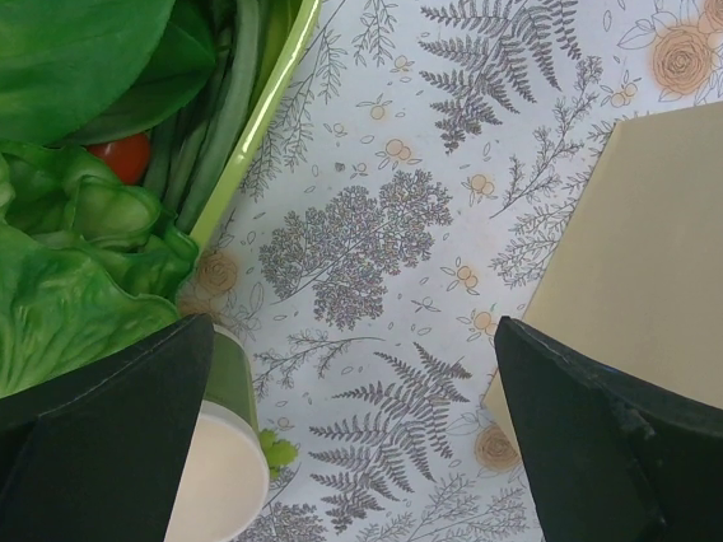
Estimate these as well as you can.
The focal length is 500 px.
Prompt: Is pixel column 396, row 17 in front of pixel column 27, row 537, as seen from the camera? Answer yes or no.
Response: no

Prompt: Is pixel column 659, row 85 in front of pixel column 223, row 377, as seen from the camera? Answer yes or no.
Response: no

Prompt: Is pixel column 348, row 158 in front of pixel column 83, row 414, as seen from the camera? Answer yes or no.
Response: no

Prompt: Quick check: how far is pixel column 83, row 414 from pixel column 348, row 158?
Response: 259 mm

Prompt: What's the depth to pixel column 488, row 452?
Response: 367 mm

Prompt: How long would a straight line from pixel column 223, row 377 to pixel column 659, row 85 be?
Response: 327 mm

